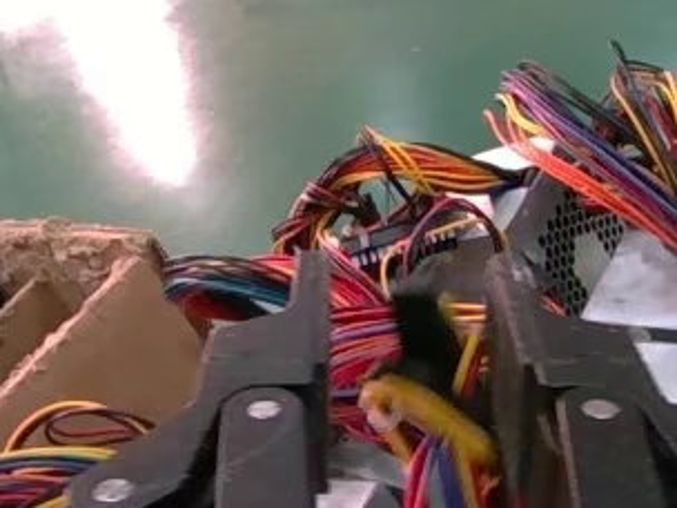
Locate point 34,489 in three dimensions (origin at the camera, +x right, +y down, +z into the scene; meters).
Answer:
(-0.092, 0.071, 0.292)

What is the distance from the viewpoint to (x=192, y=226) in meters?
2.649

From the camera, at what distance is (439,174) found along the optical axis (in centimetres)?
44.8

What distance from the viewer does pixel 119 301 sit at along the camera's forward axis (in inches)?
17.55

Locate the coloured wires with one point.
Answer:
(442, 469)

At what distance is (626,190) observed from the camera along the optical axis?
1.241 ft

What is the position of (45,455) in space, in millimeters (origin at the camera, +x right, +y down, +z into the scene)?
(-90, 62, 297)

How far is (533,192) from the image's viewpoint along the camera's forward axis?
44.1 cm

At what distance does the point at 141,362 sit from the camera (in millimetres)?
451

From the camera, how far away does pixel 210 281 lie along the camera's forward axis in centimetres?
37.6

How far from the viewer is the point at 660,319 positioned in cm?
37.0

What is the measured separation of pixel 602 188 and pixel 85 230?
262 mm
